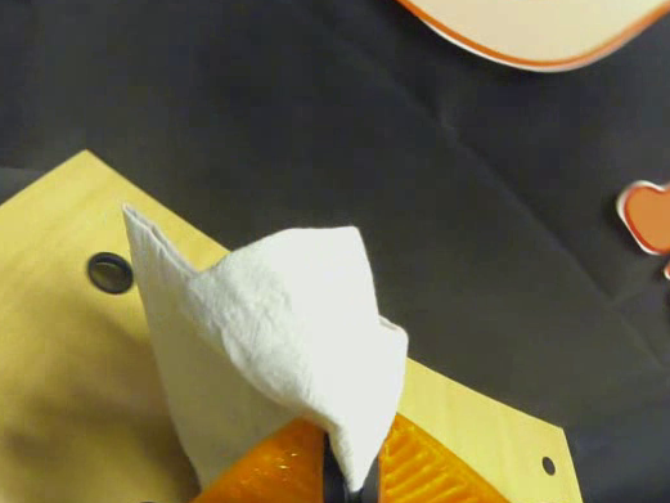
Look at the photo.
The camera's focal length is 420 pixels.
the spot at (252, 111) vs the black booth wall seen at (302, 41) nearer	black booth wall seen at (302, 41)
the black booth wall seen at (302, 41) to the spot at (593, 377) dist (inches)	26.4
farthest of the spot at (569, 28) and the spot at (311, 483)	spot at (569, 28)
